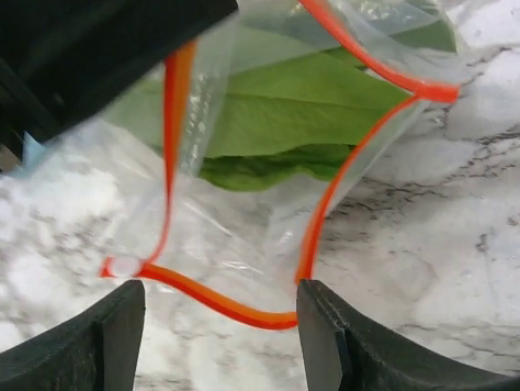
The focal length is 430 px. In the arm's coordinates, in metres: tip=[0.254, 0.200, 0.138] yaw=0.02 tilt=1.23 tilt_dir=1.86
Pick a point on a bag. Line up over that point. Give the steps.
Bag: pixel (280, 105)
Where the gripper would land: (360, 311)
Offset right in the image: about 0.008 m, ignoring height (the point only appears left of the landing spot because of the viewpoint)
Offset up in the image: about 0.084 m
Image right, in the arm's axes = (cos(yaw), sin(yaw)) = (cos(0.02), sin(0.02)) = (1.000, 0.020)
Image up, in the arm's axes = (-sin(yaw), cos(yaw)) = (-0.020, 1.000)
Move = offset right * image right + offset up * image up = 0.008 * (1.000, 0.020) + 0.084 * (-0.020, 1.000) = (0.006, 0.084) m
Goal = tip + move = (0.254, 0.200) + (0.006, 0.084) = (0.260, 0.284) m
Length of the move = sqrt(0.006^2 + 0.084^2) = 0.084 m
Lined up already (within 0.02 m)? 0.084 >= 0.02, so no
